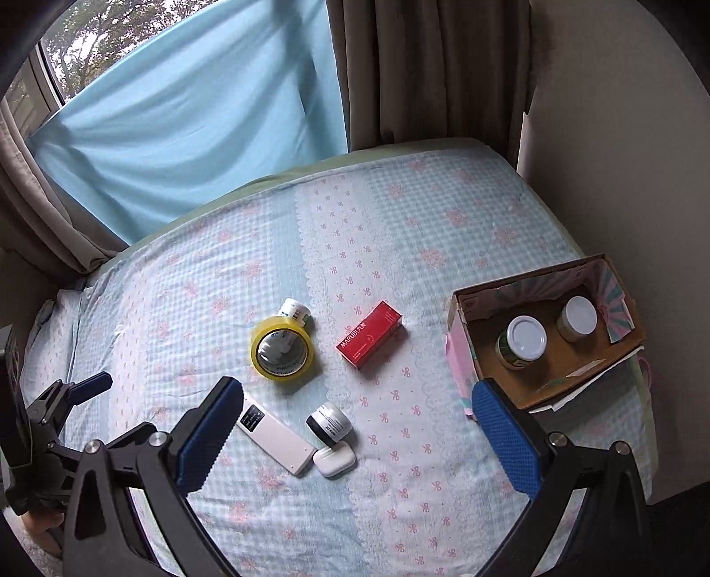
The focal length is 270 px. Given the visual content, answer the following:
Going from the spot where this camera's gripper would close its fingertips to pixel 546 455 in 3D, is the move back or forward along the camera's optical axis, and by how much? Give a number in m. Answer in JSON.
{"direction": "back", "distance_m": 0.073}

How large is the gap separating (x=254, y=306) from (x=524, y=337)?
47.1 cm

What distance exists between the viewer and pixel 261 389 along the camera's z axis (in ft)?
1.41

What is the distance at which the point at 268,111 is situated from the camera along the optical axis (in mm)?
710

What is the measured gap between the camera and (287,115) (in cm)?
74.3

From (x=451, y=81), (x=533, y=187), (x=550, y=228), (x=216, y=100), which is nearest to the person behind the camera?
(x=550, y=228)

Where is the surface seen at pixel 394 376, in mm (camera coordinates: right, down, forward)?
(60, 113, 406)

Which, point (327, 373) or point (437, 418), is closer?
point (437, 418)

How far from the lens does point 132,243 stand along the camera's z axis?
3.115 ft

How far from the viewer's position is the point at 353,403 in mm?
399

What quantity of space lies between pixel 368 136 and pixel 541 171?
57.1 centimetres

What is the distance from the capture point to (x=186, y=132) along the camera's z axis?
2.188 feet

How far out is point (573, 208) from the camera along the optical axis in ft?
1.88

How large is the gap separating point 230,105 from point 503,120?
0.88 m

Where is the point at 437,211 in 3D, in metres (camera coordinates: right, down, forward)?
(0.175, -0.195, 0.538)

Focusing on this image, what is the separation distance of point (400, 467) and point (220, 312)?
17.37 inches

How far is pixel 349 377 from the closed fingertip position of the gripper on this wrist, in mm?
301

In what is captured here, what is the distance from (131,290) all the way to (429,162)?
0.92m

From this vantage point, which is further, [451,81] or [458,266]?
[451,81]

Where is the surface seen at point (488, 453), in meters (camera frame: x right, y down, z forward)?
(0.195, 0.219, 0.319)

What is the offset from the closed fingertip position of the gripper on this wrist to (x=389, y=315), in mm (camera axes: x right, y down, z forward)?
(51, -18, 285)

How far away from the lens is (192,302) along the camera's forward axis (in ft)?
1.77

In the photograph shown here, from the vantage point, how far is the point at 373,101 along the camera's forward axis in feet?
1.99

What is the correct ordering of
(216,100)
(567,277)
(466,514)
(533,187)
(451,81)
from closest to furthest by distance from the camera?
(466,514)
(567,277)
(451,81)
(216,100)
(533,187)

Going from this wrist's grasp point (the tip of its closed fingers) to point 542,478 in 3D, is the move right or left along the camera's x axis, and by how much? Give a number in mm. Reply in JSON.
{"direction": "right", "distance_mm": 52}

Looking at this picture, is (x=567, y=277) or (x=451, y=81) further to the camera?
(x=451, y=81)

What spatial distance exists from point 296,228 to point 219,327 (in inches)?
10.70
